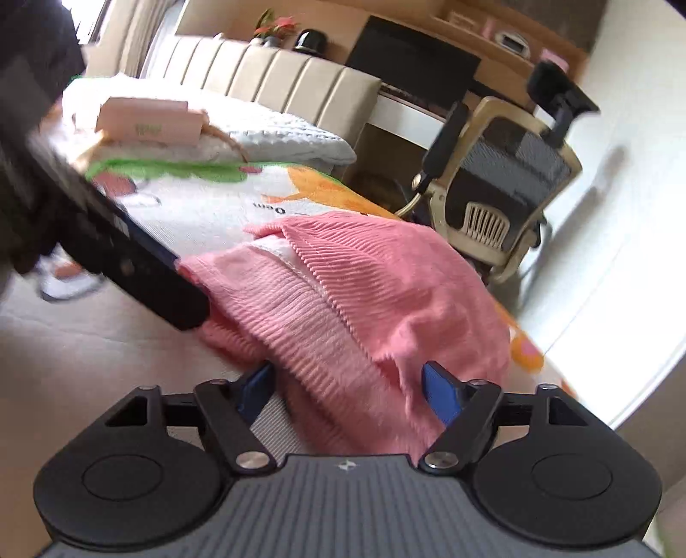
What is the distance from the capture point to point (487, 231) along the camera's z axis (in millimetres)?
998

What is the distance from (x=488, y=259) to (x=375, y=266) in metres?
0.968

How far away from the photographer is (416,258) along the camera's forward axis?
0.205 m

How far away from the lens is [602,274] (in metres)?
0.672

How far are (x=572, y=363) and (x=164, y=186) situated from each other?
36.52 inches

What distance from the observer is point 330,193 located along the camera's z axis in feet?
1.726

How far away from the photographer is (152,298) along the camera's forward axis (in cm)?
10.9

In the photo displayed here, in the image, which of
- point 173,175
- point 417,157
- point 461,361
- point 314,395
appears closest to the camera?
point 314,395

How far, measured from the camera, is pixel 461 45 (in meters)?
1.370

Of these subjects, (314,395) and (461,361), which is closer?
(314,395)

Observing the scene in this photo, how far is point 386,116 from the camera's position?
1.316 metres

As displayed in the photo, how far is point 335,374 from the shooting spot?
0.482 feet

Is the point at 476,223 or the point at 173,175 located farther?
the point at 476,223

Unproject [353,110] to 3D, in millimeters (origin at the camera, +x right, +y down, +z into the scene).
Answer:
(33, -817, 1271)

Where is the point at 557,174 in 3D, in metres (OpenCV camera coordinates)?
(0.711, -0.399, 0.860)

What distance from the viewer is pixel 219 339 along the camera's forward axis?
6.38 inches

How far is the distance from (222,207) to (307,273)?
0.787 feet

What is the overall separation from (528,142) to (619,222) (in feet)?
1.197

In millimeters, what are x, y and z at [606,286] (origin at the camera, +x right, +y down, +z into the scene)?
(680, -18, 640)

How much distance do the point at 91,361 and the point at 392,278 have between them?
18.0cm

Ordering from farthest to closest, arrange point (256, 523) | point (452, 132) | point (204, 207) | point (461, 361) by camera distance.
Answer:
point (452, 132) → point (204, 207) → point (461, 361) → point (256, 523)

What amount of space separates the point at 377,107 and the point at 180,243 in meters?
1.366

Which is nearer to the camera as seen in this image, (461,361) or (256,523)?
(256,523)
